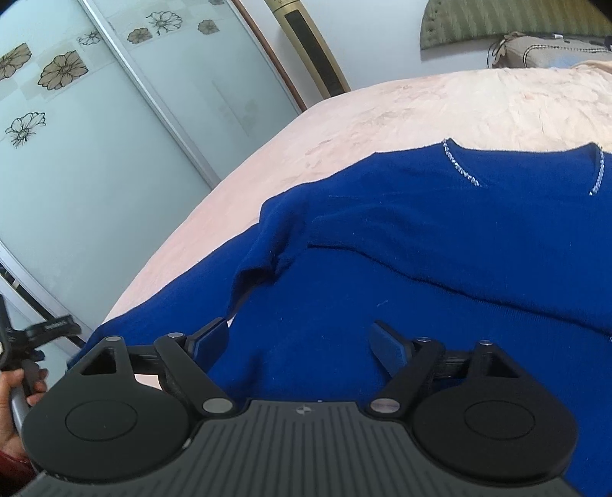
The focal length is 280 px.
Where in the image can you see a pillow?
(542, 50)

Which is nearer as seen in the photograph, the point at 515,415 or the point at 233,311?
the point at 515,415

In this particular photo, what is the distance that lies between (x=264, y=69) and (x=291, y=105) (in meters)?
0.260

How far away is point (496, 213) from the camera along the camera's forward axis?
0.193 meters

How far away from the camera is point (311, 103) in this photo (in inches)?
56.99

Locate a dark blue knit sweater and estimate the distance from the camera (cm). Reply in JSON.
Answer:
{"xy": [440, 248], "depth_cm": 20.2}

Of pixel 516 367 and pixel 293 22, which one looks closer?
pixel 516 367

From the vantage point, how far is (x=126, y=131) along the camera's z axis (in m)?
0.736

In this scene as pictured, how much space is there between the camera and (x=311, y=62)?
1028mm

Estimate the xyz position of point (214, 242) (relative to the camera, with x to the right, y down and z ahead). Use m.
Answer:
(-0.129, -0.019, 0.406)

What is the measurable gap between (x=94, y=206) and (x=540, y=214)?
948mm

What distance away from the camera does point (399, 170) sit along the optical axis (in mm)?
295

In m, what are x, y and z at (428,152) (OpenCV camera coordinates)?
(0.149, -0.122, 0.297)

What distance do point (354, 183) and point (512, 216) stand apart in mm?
184

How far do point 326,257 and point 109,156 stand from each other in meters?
0.813

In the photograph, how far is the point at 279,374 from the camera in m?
0.194

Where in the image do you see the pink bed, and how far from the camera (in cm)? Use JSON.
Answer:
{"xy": [440, 104], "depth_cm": 38.9}

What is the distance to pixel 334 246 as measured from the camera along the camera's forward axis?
0.264m

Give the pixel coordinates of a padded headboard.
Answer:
(497, 23)

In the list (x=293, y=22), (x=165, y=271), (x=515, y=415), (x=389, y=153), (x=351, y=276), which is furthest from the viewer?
(x=293, y=22)

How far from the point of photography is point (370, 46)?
3.507 ft
